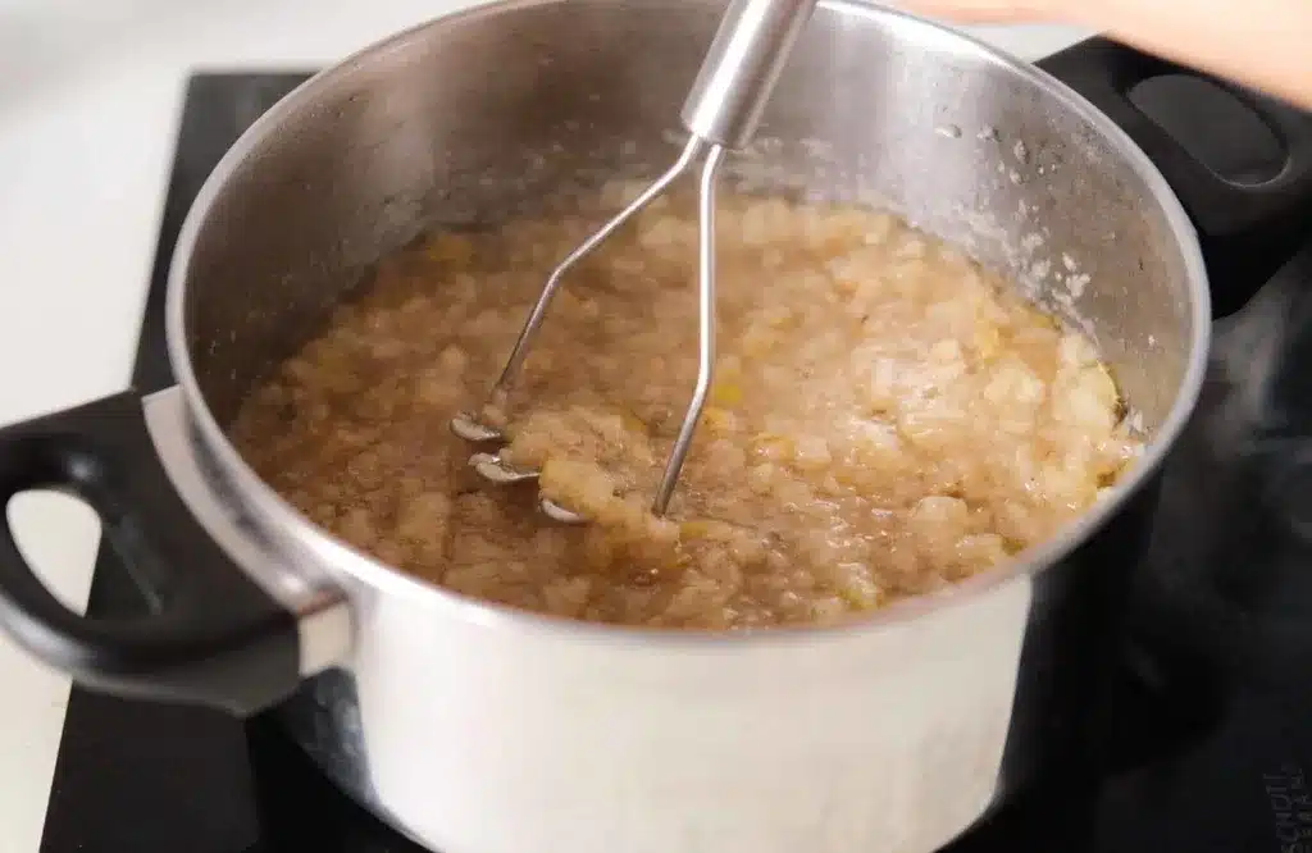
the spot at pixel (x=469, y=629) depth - 39 cm
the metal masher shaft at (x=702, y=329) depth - 50 cm
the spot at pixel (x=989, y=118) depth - 56 cm
